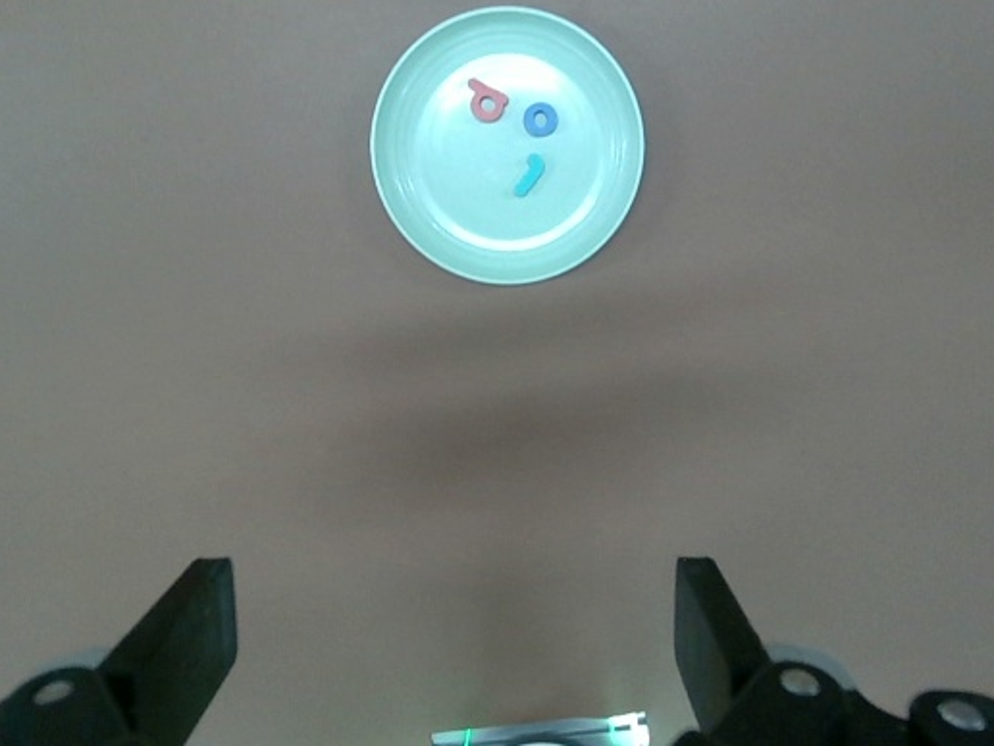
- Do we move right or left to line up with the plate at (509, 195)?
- right
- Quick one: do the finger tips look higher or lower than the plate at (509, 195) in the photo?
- lower
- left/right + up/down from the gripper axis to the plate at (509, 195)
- 1.3 cm to the right, 9.9 cm up
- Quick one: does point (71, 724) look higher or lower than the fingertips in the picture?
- lower
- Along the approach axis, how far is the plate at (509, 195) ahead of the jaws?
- around 40.9 cm
